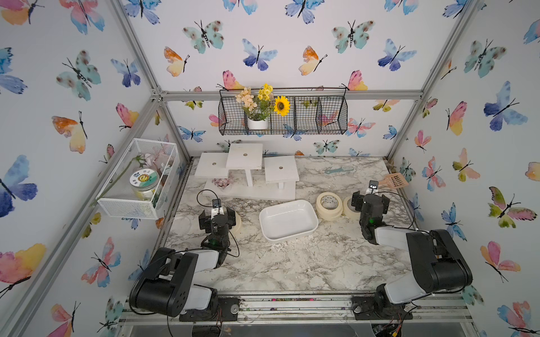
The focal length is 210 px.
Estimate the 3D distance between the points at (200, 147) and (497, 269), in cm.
132.3
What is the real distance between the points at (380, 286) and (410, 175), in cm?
64.4
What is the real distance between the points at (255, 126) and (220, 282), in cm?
65.5
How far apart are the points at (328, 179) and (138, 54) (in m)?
0.988
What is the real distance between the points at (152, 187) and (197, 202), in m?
0.142
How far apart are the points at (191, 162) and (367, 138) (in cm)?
101.6
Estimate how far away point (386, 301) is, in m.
0.651
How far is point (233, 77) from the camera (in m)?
0.915
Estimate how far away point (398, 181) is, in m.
1.122
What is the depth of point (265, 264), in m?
0.857
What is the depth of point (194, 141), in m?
1.177
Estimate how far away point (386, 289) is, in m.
0.648
